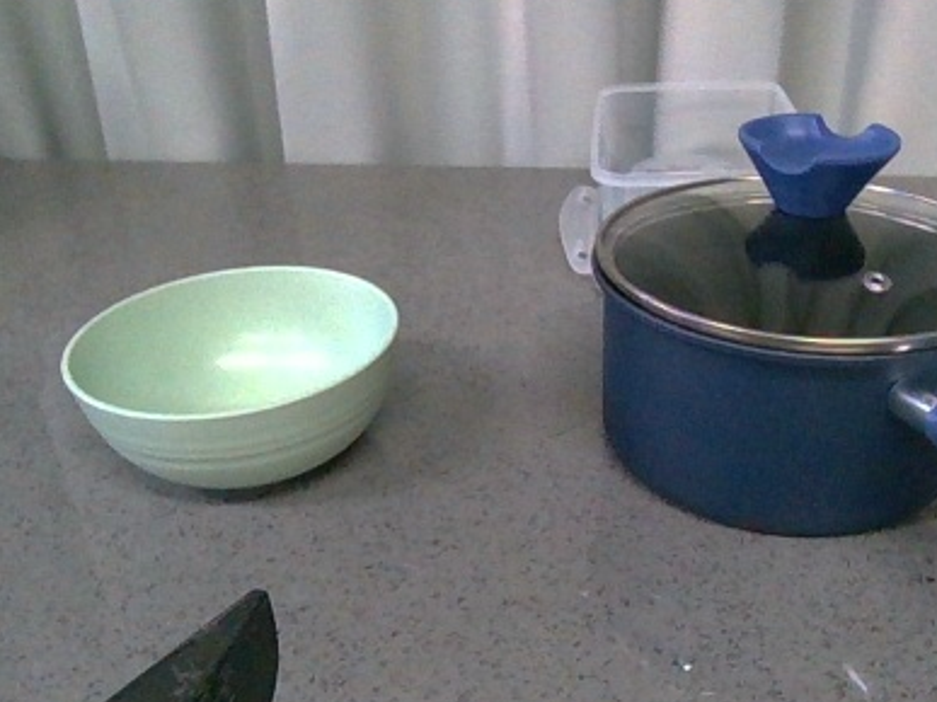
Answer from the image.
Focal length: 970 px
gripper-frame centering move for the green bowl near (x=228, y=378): Left by 17.2cm, down by 14.7cm.
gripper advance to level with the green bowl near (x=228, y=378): 31.9cm.
